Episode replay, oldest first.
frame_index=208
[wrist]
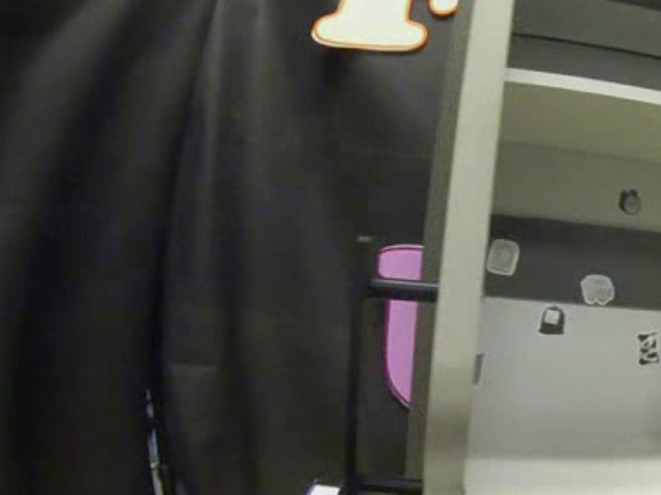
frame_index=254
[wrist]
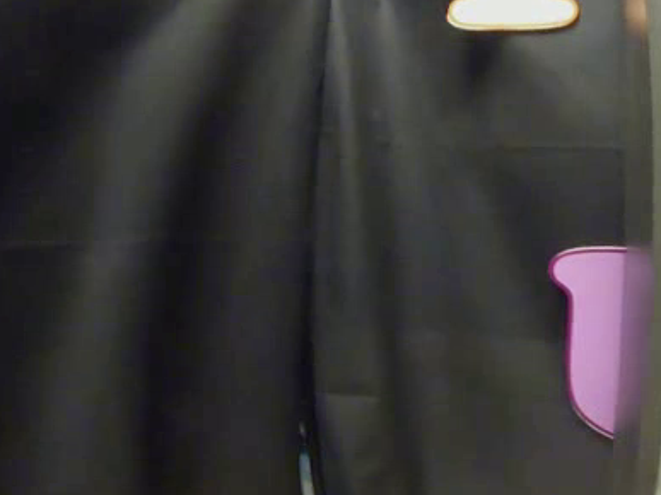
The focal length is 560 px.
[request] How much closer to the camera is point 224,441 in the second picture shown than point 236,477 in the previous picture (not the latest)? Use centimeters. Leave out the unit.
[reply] 24.3
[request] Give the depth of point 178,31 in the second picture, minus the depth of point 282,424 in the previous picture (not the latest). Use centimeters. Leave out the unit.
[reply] -30.1
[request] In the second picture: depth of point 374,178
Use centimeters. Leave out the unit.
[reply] 72.3
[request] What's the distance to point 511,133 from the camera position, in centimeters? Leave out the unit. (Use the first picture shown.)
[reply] 62.1
